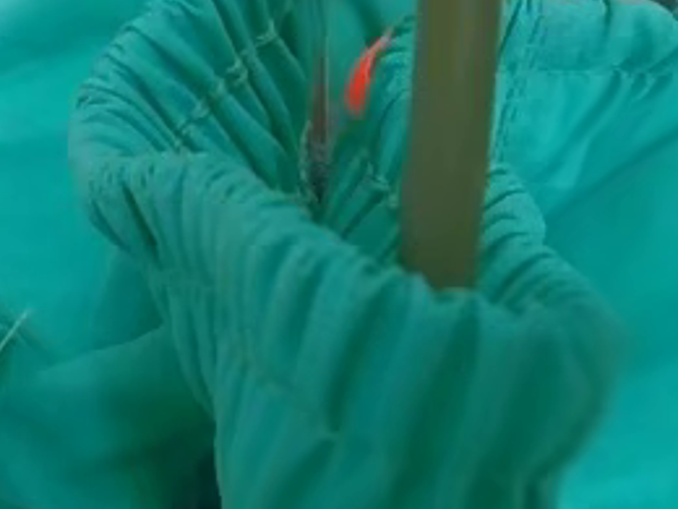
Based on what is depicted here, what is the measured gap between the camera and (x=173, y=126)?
83 mm

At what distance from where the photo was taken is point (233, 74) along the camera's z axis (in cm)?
8.6

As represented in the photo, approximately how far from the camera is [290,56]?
0.09 metres

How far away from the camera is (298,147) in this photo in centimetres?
8.4

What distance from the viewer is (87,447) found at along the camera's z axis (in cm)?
10.0

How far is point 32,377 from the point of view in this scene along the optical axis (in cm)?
10.7

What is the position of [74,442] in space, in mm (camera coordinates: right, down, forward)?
(-27, 19, 101)

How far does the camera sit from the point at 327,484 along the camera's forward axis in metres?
0.06

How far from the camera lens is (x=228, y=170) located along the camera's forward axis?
0.220 ft

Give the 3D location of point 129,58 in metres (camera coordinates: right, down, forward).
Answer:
(-0.017, -0.015, 0.083)

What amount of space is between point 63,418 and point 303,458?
0.166 feet
